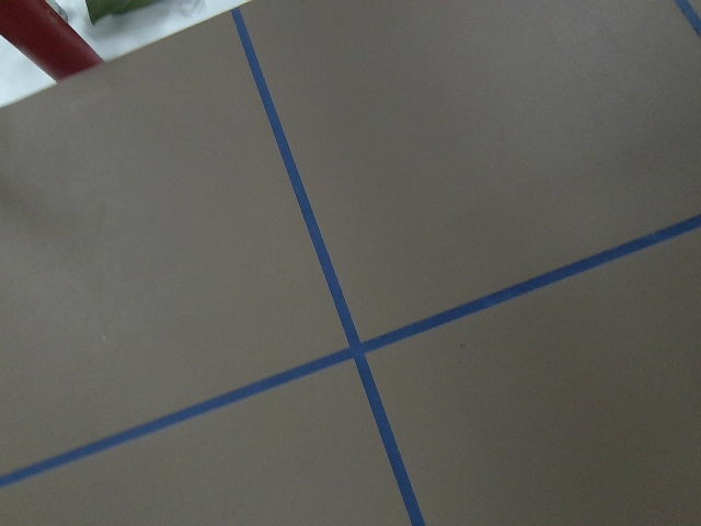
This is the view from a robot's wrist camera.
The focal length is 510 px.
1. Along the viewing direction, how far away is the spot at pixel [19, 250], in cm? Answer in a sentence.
From where the picture was taken, the spot at pixel [19, 250] is about 48.5 centimeters away.
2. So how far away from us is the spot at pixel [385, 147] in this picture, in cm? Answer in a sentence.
In this image, the depth of the spot at pixel [385, 147] is roughly 46.5 centimeters.
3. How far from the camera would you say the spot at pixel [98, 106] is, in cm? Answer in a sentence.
In camera coordinates, the spot at pixel [98, 106] has a depth of 51.3 centimeters.
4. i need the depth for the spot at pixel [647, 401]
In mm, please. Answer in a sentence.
Looking through the camera, the spot at pixel [647, 401] is about 390 millimeters away.
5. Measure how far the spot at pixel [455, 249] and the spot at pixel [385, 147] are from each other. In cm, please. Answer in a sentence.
In the real scene, the spot at pixel [455, 249] and the spot at pixel [385, 147] are separated by 11.5 centimeters, point to point.
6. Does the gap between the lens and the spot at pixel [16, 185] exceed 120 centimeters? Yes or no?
No
